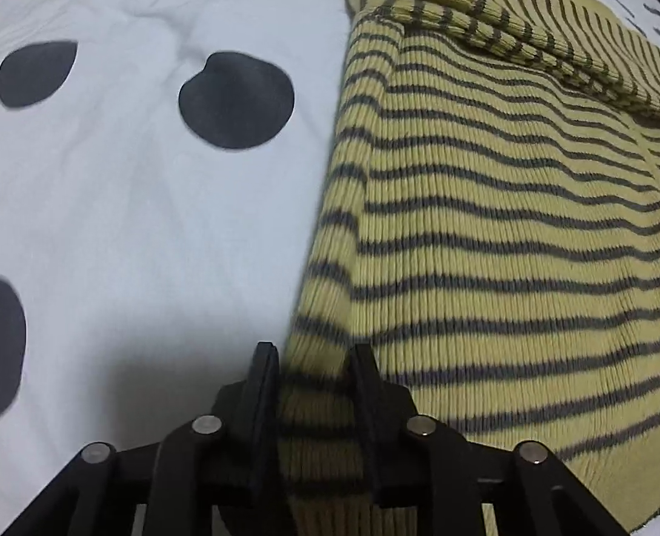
which farther point (569, 135) or point (270, 120)	point (569, 135)
shallower of point (209, 268) and point (243, 154)	point (209, 268)
point (570, 86) depth estimate	21 cm
point (250, 153) observed depth	15 cm
point (243, 154) / point (569, 135) distance	19 cm
camera depth of point (443, 19)	19 cm
